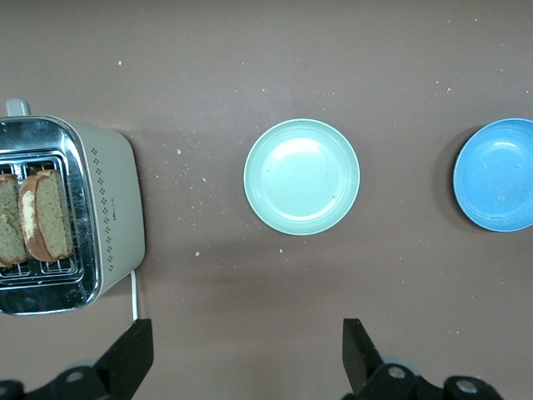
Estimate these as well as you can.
Moving the toaster away from the photo's centre by pushing: which side is the pusher on, right or left?
right

In standard image coordinates, is the x value of the toaster less than half the image width?
yes

